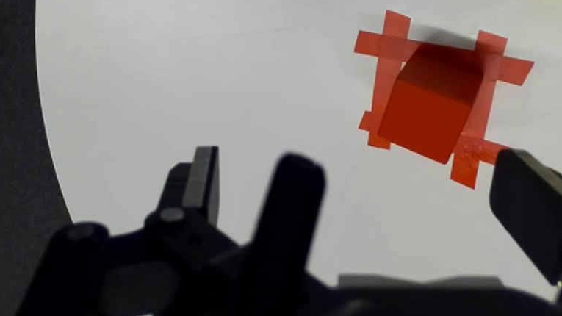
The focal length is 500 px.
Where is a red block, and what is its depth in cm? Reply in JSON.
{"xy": [437, 86], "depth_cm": 32.4}
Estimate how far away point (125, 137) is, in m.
0.585
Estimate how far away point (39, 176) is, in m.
2.341
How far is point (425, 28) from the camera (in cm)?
35.5
